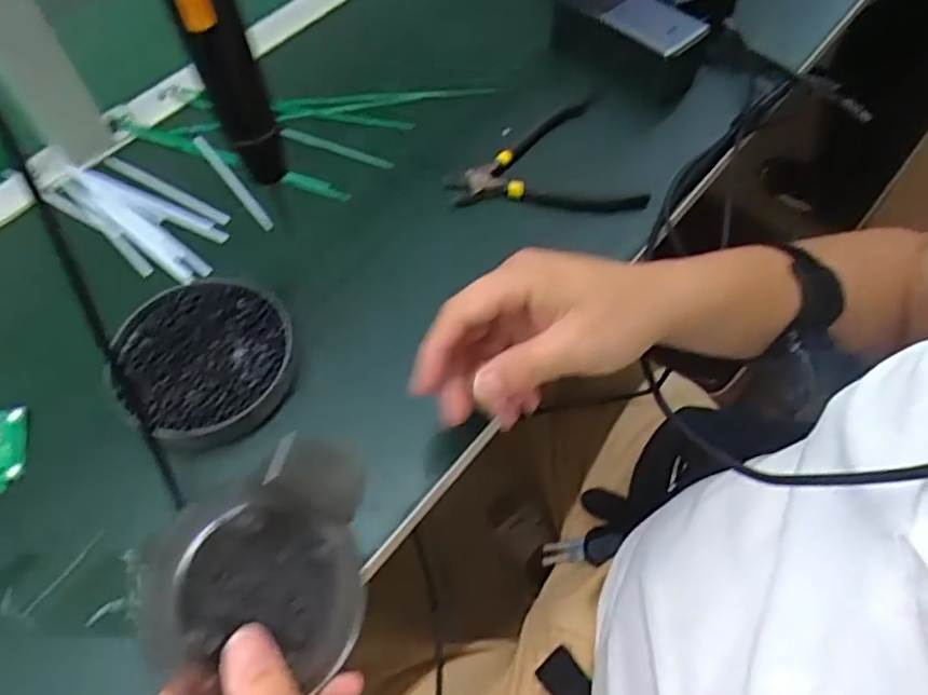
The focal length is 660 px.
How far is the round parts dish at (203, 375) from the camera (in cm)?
42.6
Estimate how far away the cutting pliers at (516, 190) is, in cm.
51.2
